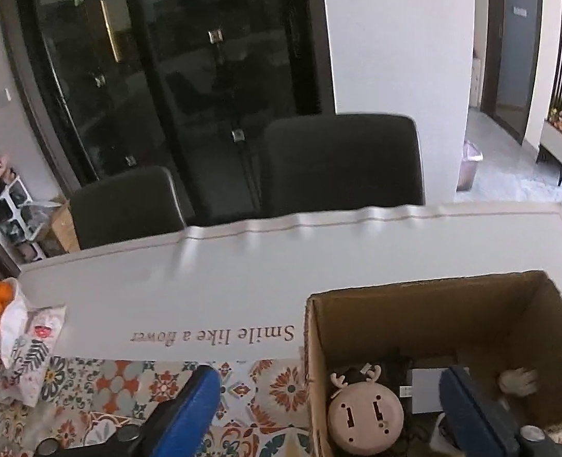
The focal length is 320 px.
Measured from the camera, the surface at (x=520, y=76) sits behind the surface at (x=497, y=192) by 54 centimeters.
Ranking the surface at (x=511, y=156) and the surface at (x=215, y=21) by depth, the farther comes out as the surface at (x=511, y=156).
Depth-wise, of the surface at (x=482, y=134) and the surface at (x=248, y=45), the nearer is the surface at (x=248, y=45).
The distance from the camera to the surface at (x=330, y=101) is 125 centimeters.
